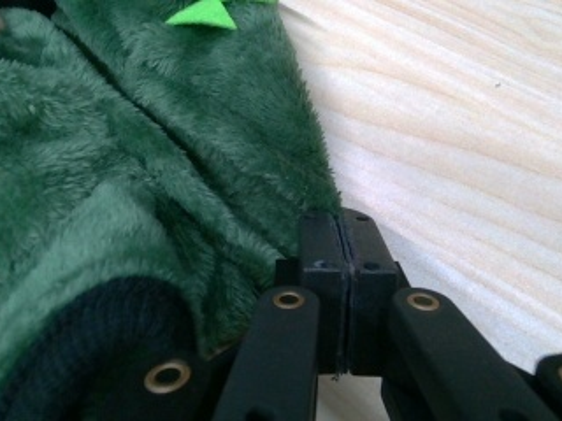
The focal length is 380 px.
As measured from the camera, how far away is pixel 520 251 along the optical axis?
0.366 feet

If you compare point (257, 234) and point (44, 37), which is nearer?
point (257, 234)

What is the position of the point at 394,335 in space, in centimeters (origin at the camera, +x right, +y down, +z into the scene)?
(2.0, 2.2, 6.7)

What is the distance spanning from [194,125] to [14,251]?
5.6 centimetres

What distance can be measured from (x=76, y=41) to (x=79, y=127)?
0.048m

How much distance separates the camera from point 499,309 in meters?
0.106

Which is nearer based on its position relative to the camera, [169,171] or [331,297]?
[331,297]

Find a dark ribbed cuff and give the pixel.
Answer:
[100, 323]

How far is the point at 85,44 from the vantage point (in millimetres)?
138

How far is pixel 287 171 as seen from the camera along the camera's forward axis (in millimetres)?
103

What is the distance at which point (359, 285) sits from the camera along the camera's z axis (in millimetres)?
74

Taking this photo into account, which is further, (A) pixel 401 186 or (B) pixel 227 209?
(A) pixel 401 186

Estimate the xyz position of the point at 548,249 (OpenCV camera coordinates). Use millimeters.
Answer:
(80, 12, 111)

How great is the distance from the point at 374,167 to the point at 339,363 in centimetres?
7.0

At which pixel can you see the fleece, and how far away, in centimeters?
(100,132), 11.8 centimeters

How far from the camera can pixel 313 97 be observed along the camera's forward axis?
0.141 metres

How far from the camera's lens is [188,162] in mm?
110

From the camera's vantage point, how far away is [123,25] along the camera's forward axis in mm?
133

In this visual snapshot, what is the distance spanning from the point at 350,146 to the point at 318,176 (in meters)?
0.037
